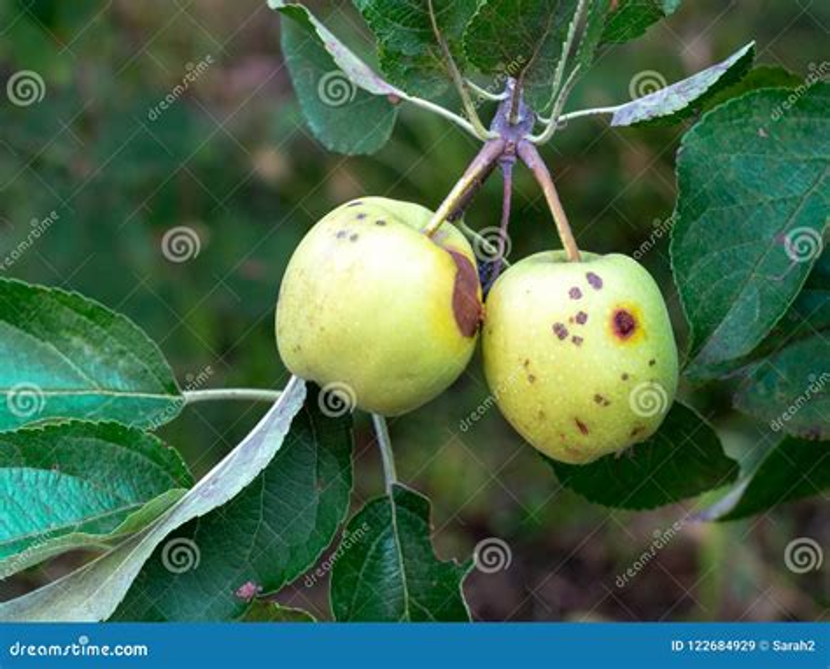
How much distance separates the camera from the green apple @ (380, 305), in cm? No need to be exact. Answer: I'd say 54 cm.
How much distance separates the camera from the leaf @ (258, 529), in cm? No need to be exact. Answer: I'd say 61 cm.
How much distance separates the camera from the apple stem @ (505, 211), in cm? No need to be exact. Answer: I'd say 58 cm.
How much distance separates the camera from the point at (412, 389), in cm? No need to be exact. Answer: I'd say 56 cm.
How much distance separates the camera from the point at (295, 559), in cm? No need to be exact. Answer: I'd say 61 cm.
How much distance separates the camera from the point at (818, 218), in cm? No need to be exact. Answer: I'd say 56 cm.
